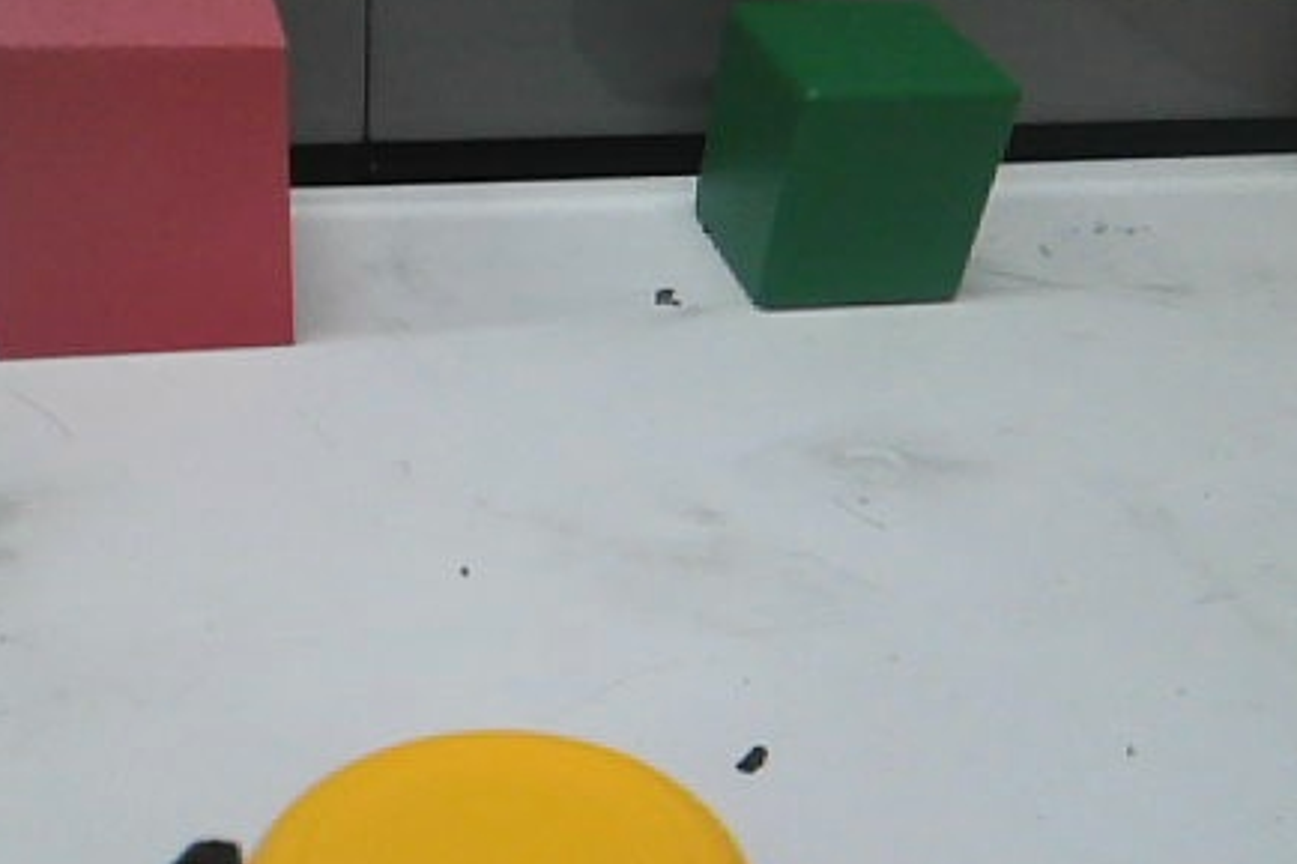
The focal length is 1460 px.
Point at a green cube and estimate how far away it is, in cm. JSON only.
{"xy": [859, 118], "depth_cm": 29.8}
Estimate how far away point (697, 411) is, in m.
0.294
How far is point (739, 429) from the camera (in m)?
0.291
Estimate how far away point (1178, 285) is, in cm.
35.0
